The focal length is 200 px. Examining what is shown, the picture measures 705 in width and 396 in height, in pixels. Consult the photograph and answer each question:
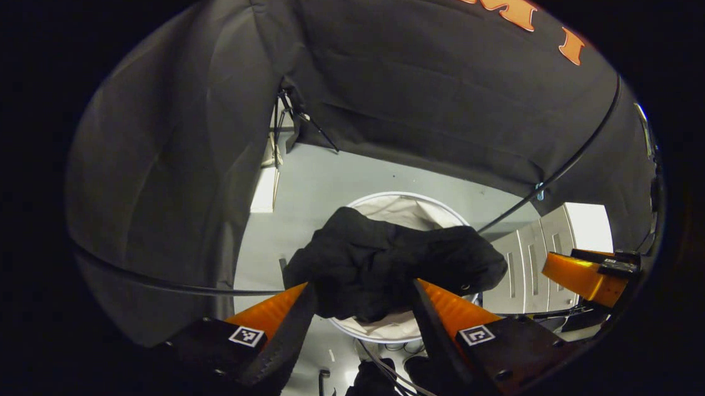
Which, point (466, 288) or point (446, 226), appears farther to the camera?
point (446, 226)

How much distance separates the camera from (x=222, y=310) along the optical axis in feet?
1.967

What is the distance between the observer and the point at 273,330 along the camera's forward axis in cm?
7.7

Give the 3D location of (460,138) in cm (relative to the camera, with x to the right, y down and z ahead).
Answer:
(54.7, -35.1, 87.9)

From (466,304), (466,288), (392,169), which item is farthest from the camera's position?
(392,169)

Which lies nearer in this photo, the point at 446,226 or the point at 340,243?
the point at 340,243

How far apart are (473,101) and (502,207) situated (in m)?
0.794

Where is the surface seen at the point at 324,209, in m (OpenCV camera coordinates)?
(-0.136, 0.063, 0.955)

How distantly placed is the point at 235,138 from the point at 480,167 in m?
1.291

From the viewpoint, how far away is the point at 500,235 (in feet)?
2.990

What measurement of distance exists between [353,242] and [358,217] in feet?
0.198

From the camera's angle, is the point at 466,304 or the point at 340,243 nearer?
the point at 466,304

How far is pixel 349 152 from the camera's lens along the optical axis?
3.805 feet

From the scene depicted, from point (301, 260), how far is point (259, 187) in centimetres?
72.9

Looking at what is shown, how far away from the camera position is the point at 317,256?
1.182 feet

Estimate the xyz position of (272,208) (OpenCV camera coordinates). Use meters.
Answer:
(-0.394, 0.057, 0.929)

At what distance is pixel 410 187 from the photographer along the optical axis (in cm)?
105.8

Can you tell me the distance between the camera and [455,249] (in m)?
0.397

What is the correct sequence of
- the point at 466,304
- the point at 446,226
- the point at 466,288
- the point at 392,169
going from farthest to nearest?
the point at 392,169 > the point at 446,226 > the point at 466,288 > the point at 466,304

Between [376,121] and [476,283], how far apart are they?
35.74 inches

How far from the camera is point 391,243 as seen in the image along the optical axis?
1.408ft

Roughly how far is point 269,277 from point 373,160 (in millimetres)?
886

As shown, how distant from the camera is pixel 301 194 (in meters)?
0.991
